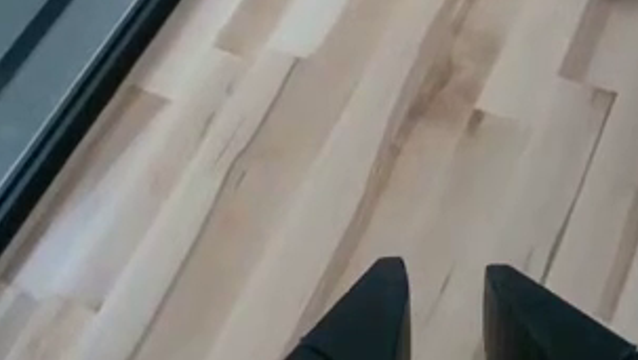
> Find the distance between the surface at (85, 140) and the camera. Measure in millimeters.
Roughly 545mm from the viewpoint.
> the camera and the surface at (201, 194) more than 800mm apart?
No.
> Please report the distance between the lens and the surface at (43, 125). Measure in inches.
21.4in from the camera.
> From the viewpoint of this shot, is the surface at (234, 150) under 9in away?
No.
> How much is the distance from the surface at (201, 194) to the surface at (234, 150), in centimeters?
Estimated: 4.0cm.
